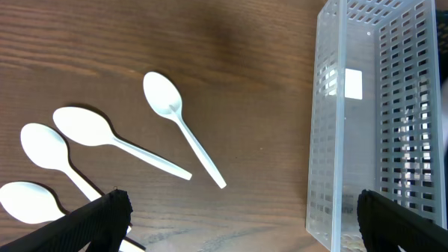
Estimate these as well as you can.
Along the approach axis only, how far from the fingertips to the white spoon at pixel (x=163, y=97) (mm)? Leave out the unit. 215
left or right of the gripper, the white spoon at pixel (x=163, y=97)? left
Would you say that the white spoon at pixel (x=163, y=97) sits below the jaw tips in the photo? no
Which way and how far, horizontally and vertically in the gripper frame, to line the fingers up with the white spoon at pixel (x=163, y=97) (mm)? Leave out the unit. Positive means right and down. (-98, 39)
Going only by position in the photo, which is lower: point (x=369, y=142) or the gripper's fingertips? the gripper's fingertips
